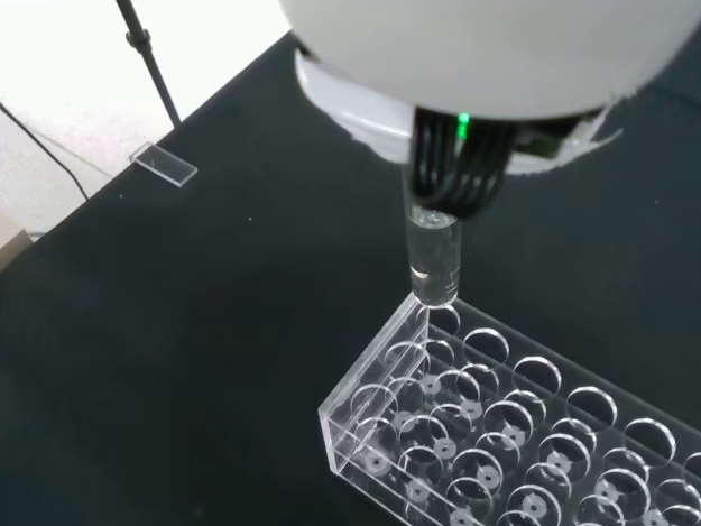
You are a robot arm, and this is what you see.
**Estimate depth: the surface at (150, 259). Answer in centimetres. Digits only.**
41.5

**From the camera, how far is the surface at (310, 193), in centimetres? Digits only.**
44.1

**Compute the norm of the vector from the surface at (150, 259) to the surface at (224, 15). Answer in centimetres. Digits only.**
136.5

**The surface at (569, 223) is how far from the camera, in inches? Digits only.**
16.5

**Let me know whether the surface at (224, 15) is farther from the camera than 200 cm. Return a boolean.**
False

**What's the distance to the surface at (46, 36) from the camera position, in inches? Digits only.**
70.3

